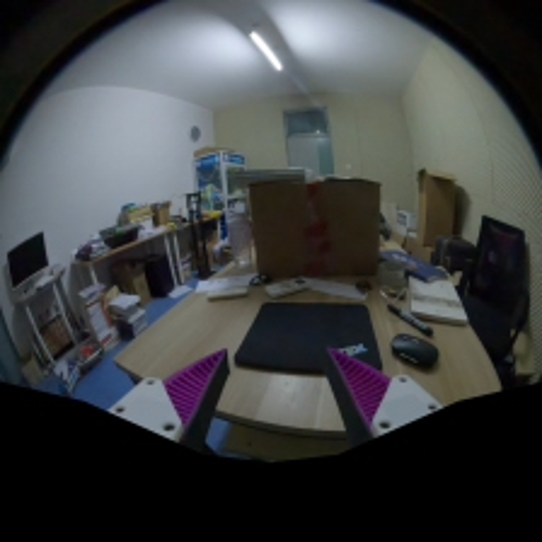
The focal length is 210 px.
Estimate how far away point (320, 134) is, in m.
3.215
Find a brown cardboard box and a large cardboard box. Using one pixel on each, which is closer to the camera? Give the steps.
Brown cardboard box: at (436, 189), depth ≈ 147.0 cm
Large cardboard box: at (325, 228), depth ≈ 62.0 cm
Comparison: 62.0 < 147.0
Answer: large cardboard box
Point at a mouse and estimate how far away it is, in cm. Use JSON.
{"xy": [410, 349], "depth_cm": 28.8}
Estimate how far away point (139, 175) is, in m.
2.176
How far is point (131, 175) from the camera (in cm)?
204.9
